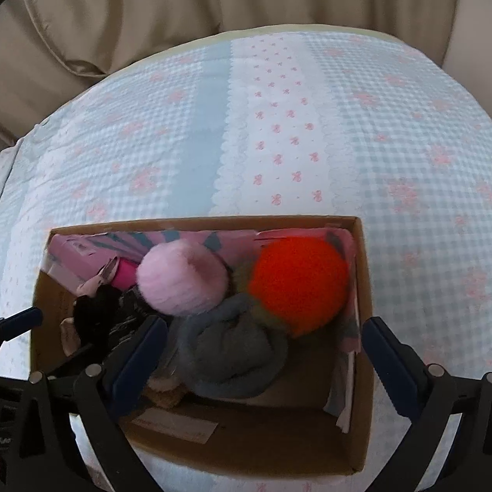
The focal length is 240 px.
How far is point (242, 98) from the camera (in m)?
0.344
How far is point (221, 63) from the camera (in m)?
0.403
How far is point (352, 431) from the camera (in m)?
0.113
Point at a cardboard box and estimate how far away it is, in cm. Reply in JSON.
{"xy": [254, 442], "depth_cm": 13.4}
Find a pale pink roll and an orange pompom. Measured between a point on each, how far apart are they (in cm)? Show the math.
Pale pink roll: at (180, 277), depth ≈ 15.7 cm
Orange pompom: at (299, 279), depth ≈ 15.6 cm
Offset in the image plane ≈ 8.1 cm
Depth offset = 15.7 - 15.6 = 0.1 cm
Distance = √(offset in the image plane² + depth offset²) = √(8.1² + 0.1²) = 8.1 cm
